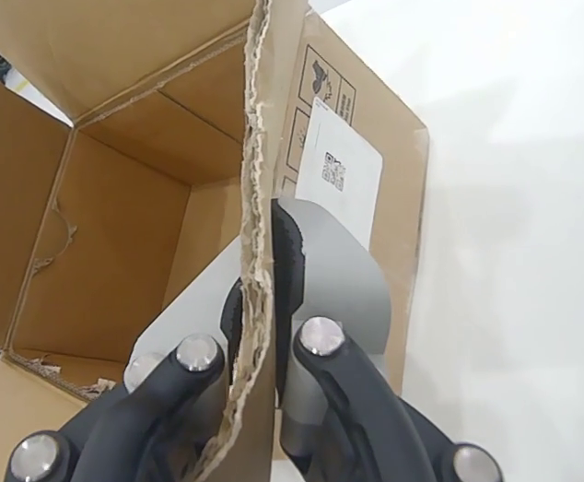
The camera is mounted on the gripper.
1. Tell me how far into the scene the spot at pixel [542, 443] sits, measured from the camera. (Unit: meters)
About 0.241 m.
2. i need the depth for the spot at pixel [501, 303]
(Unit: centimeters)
About 27.6 cm.
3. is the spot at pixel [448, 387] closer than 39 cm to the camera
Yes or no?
Yes.
